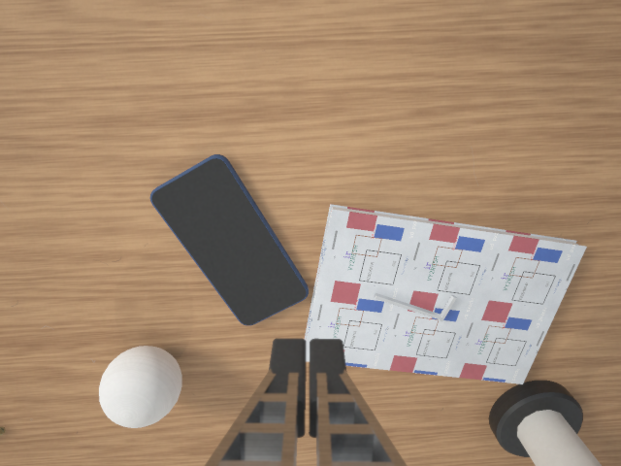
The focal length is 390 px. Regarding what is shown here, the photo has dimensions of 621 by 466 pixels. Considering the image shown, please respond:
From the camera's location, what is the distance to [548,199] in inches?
12.79

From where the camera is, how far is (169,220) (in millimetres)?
310

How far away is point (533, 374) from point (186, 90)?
420 mm

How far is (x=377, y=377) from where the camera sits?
1.274 feet

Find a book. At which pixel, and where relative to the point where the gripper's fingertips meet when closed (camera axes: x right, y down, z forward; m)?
(425,275), offset (0.100, 0.002, 0.225)

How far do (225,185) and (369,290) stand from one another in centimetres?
15.0

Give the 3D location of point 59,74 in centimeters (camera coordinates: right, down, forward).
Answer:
(-17.9, -11.3, 27.4)

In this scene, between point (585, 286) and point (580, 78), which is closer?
point (580, 78)

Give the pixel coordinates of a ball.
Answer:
[140, 386]

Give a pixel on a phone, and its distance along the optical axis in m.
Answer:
(230,240), 0.318 m

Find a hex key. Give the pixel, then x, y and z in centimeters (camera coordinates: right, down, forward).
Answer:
(418,309), at (9.5, 6.7, 33.9)

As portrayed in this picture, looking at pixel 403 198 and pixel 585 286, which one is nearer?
pixel 403 198

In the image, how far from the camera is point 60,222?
315mm

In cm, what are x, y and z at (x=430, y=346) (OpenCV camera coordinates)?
(11.2, 10.6, 36.0)

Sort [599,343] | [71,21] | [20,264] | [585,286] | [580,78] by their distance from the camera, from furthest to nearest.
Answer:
[599,343] → [585,286] → [20,264] → [580,78] → [71,21]

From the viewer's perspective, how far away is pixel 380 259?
12.77 inches

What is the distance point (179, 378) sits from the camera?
340 millimetres

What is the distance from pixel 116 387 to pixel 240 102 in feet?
0.799

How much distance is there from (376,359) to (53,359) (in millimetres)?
305

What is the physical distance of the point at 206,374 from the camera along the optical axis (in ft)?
1.241

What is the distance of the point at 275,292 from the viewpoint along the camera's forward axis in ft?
1.109
